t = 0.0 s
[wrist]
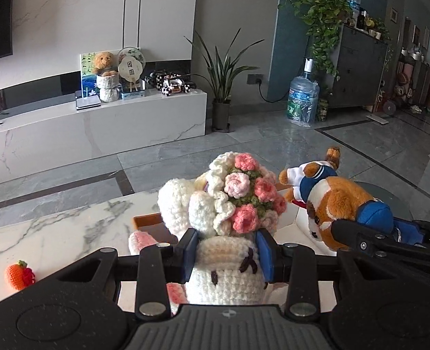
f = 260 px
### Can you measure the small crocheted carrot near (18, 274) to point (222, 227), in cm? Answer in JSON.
{"estimate_cm": 36.1}

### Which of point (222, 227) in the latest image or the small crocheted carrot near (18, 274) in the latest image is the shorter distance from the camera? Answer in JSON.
{"estimate": "point (222, 227) in the latest image"}

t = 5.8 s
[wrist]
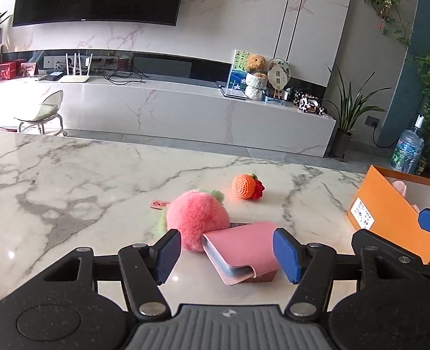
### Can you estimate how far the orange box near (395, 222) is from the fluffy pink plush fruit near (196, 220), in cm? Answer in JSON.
{"estimate_cm": 30.8}

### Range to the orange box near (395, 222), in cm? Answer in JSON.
{"estimate_cm": 32.7}

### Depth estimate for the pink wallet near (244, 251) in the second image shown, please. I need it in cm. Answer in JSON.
{"estimate_cm": 28.4}

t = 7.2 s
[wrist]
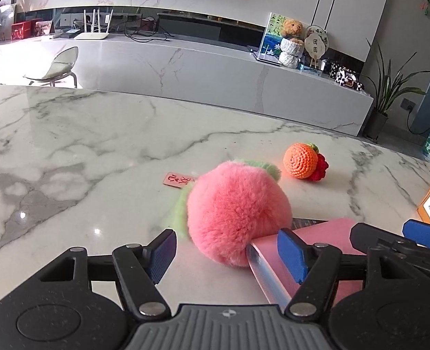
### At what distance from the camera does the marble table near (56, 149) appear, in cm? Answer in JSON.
{"estimate_cm": 26.4}

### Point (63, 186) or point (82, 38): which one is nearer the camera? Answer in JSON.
{"estimate": "point (63, 186)"}

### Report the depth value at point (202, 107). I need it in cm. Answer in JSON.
{"estimate_cm": 42.4}

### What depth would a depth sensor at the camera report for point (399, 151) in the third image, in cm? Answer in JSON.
{"estimate_cm": 162.5}

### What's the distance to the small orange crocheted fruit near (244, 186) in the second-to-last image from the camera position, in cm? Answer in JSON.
{"estimate_cm": 43.8}

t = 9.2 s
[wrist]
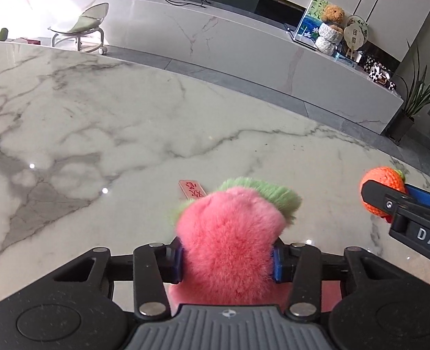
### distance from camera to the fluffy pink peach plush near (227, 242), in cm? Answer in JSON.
{"estimate_cm": 11.7}

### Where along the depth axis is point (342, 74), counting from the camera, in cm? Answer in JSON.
{"estimate_cm": 124.7}

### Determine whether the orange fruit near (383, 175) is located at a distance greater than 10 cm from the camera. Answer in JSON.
{"estimate": true}

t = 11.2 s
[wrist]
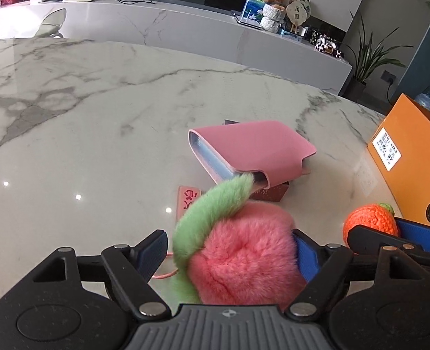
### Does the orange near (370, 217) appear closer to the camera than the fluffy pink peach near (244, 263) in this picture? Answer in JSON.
{"estimate": false}

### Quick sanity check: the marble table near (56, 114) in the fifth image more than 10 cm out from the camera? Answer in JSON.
{"estimate": true}

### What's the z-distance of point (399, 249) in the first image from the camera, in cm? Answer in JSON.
{"estimate_cm": 10.9}

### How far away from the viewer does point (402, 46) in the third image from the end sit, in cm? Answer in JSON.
{"estimate_cm": 140.2}

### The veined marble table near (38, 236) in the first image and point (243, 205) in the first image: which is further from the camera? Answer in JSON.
{"estimate": "veined marble table near (38, 236) in the first image"}

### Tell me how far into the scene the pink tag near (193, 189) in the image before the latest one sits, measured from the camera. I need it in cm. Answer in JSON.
{"estimate_cm": 24.3}

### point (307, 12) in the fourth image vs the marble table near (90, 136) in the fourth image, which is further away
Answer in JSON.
{"estimate": "point (307, 12) in the fourth image"}

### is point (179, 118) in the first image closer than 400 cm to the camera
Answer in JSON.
{"estimate": true}

